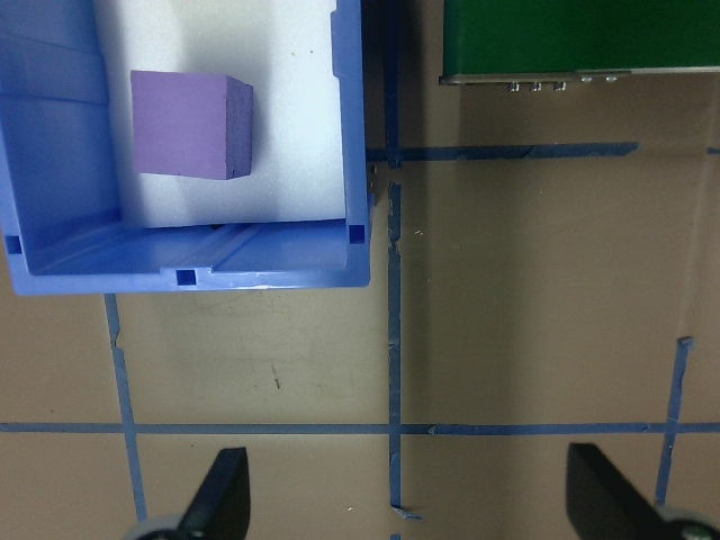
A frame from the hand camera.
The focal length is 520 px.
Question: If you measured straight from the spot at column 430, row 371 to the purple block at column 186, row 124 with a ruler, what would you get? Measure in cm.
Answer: 27.0 cm

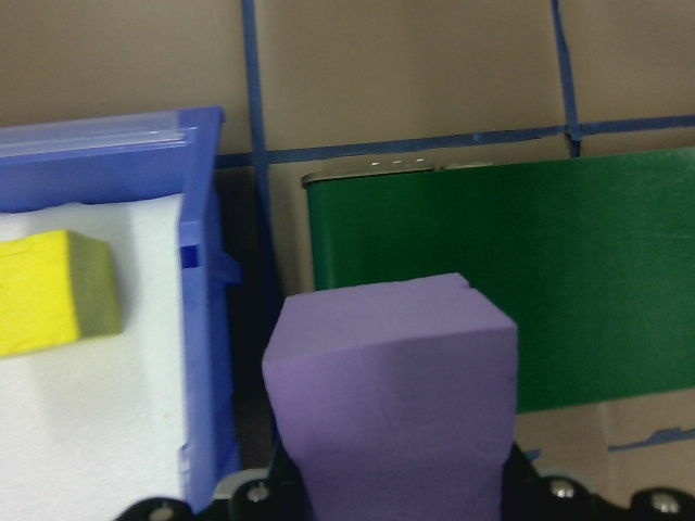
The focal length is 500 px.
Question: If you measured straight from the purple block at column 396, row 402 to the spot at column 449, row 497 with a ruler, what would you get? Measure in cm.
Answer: 3.0 cm

